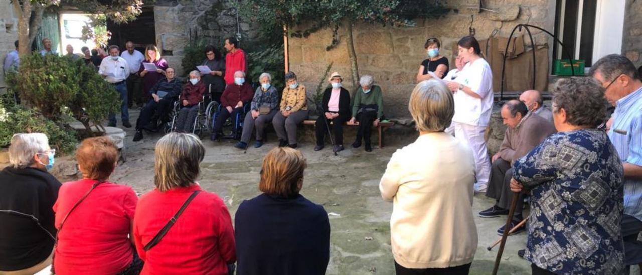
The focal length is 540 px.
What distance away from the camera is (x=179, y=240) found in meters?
2.38

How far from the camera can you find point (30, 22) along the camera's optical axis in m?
7.11

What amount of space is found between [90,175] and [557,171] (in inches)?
88.7

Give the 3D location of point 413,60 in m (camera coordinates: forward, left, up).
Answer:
(8.07, -1.39, 1.15)

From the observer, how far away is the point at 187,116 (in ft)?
27.2

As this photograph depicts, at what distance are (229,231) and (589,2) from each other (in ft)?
22.1

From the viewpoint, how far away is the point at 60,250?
2.73 meters

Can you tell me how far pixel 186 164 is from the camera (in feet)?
8.13

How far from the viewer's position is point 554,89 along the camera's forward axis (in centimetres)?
235

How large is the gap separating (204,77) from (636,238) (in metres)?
7.35

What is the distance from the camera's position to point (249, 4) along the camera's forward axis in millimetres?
7762

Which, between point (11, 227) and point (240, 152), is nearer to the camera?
point (11, 227)

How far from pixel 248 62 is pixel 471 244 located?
8.44 m

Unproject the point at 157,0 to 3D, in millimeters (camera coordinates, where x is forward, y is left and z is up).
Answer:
(11430, 3466, 2912)

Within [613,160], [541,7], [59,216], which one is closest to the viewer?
[613,160]

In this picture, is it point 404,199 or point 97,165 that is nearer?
point 404,199

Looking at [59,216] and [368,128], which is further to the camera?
[368,128]

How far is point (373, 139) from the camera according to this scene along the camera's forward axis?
7.90 meters

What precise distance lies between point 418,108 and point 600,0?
6.17m

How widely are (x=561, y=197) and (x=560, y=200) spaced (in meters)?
0.01

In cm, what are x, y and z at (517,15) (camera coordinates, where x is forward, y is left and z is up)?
(742, -271, 168)

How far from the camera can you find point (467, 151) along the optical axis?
241 cm

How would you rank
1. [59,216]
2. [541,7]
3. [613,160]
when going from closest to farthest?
[613,160] → [59,216] → [541,7]
